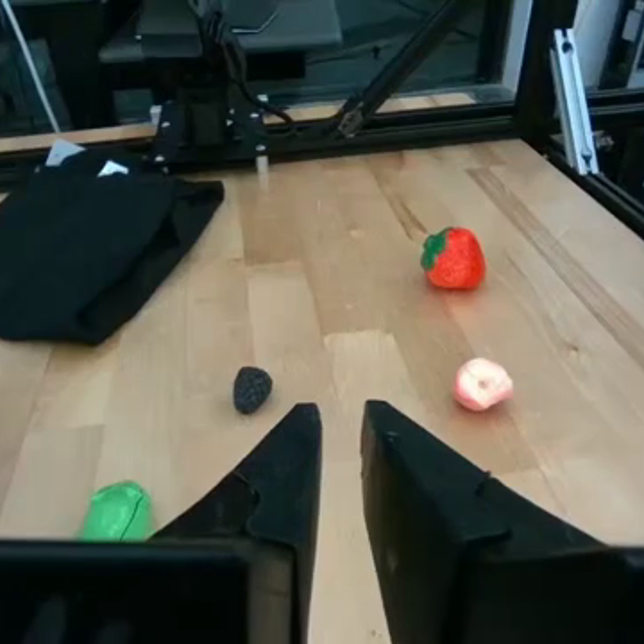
to line up with the gripper, the strawberry near (453, 262) should go in the frame to the left.
To line the dark berry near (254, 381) up with the gripper, the robot's other arm would have to move it in this image to the right.
In image terms, the vertical direction the dark berry must move to reach the strawberry near (453, 262) is up.
